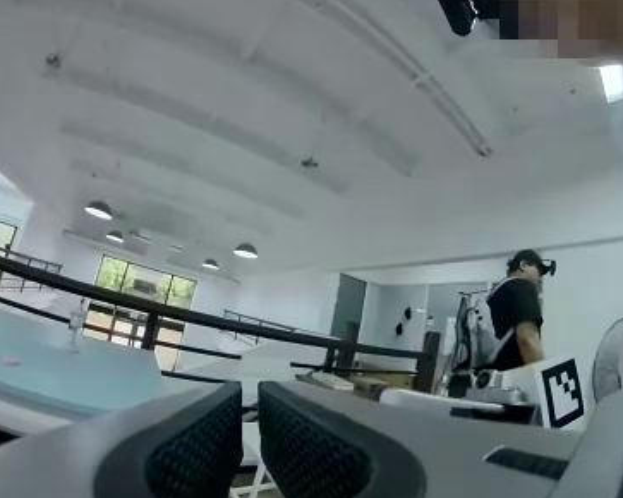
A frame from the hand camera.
[INFO] depth separation the point at (x=397, y=155) to the point at (x=170, y=267): 6.9 ft
[INFO] the point at (x=105, y=189) to the point at (x=299, y=76) straight line: 18.4 ft
[INFO] the point at (x=435, y=255) or the point at (x=105, y=189) farther away: the point at (x=105, y=189)
[INFO] lens-to-point at (x=299, y=76) distance: 8.7 ft
[INFO] the point at (x=158, y=88) distance from viewpoint: 9.2 ft
